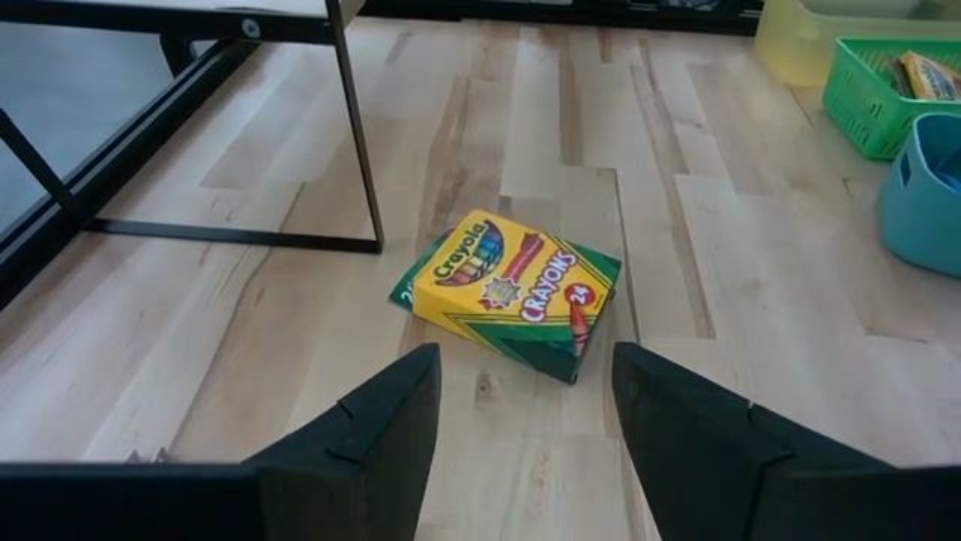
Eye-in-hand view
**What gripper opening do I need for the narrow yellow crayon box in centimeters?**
about 9.6cm

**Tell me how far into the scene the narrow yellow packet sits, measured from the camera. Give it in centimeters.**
about 38.3cm

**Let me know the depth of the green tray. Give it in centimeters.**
about 37.7cm

